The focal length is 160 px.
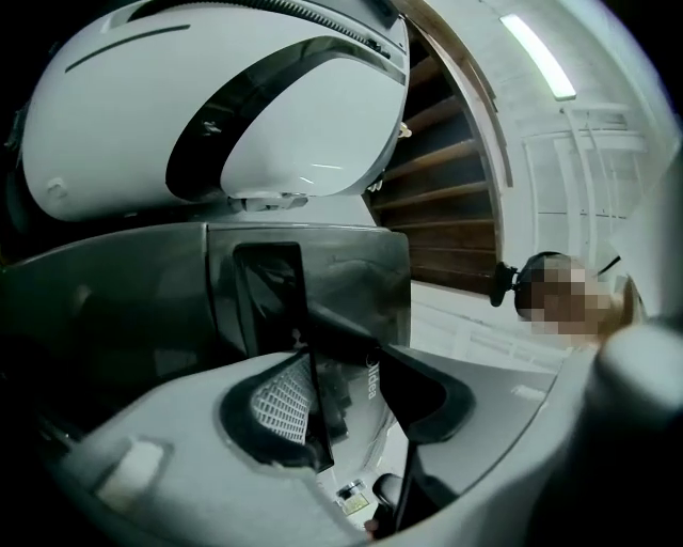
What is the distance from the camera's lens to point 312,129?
0.711 feet

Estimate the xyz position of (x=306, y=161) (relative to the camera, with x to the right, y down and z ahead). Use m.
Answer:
(-0.068, -0.205, 0.265)

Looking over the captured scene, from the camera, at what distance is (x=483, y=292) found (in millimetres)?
1303

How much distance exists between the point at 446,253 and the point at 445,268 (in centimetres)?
15.5

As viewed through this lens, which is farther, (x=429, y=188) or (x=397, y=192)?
(x=397, y=192)

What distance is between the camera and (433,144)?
0.846 metres

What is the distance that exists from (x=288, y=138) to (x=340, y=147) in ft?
0.339

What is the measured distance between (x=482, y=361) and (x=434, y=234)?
1562 millimetres

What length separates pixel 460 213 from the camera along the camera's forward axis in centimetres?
105.2

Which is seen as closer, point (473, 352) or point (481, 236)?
point (481, 236)

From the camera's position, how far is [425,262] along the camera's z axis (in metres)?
1.724

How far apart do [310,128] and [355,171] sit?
141 mm

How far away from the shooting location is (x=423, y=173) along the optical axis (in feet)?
3.701

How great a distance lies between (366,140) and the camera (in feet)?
0.891

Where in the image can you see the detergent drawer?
(267,291)

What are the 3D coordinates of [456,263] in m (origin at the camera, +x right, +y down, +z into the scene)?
(1.117, -0.082, 1.404)

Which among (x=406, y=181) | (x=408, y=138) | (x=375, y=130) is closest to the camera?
(x=375, y=130)

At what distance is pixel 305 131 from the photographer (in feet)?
0.702
